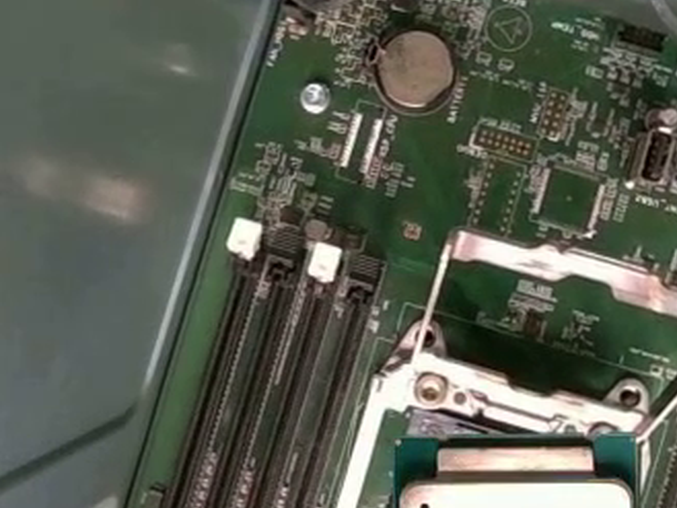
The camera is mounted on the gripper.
Looking at this photo, is pixel (476, 87) or pixel (147, 44) farther from where the picture was taken? -> pixel (476, 87)
Judge whether pixel (377, 414) lies more than 47 cm away from the camera. (Y/N) -> N
How much distance separates the camera from the cpu cover at pixel (589, 276)? -> 20.8 cm
